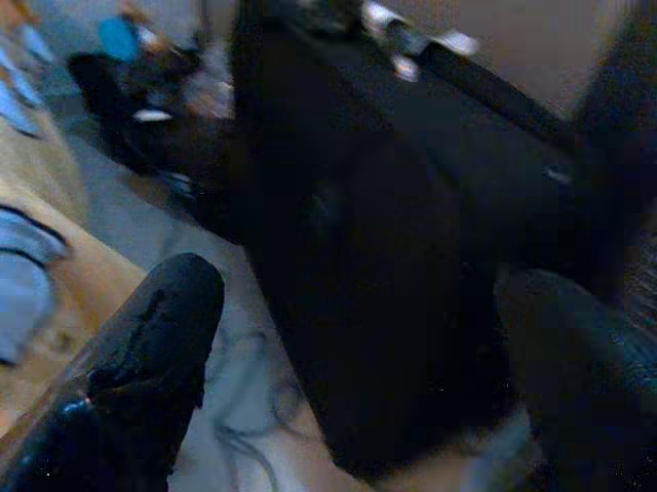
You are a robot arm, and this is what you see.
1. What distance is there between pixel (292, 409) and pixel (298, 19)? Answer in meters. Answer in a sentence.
Going straight from pixel (292, 409) to pixel (298, 19) covers 0.683 m.
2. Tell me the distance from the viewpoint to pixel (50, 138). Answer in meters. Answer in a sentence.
Pixel (50, 138) has a depth from the camera of 0.564 m.
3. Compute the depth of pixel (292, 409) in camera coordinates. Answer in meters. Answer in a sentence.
Pixel (292, 409) is at a depth of 0.803 m.
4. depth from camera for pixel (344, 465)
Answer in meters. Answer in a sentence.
The photo places pixel (344, 465) at a depth of 0.728 m.
